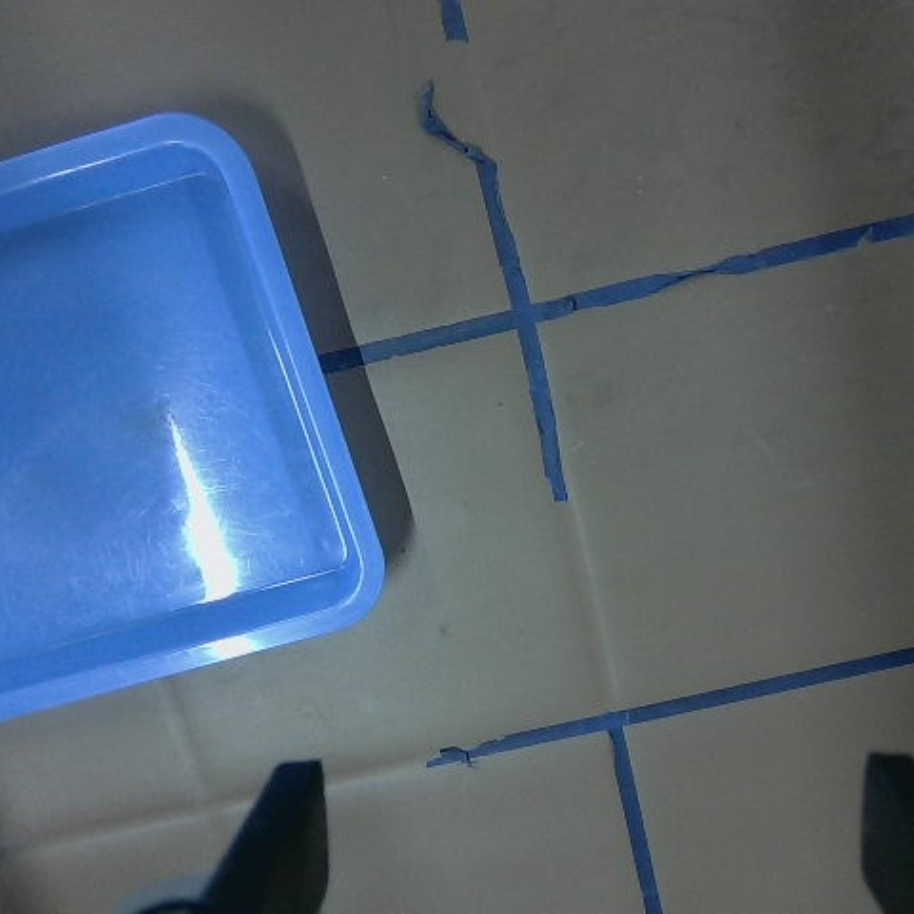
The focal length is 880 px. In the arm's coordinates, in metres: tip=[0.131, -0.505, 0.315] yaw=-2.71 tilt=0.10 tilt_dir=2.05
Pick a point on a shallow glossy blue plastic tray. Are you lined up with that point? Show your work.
Shallow glossy blue plastic tray: pixel (136, 499)
Spot straight below the gripper: (545, 451)
Offset right in the picture ~ -0.219 m
Offset up in the picture ~ -0.024 m
Picture right, in the arm's axes = (cos(yaw), sin(yaw)) = (cos(-2.71), sin(-2.71)) = (-0.908, -0.418)
Picture up, in the arm's axes = (-sin(yaw), cos(yaw)) = (0.418, -0.908)
Move = offset right * picture right + offset up * picture up = -0.219 * (-0.908, -0.418) + (-0.024) * (0.418, -0.908) = (0.189, 0.113) m
New position = tip + move = (0.131, -0.505) + (0.189, 0.113) = (0.320, -0.392) m
Length of the move = sqrt(0.189**2 + 0.113**2) = 0.220 m
Lined up (within 0.02 m)? 0.220 >= 0.02, so no
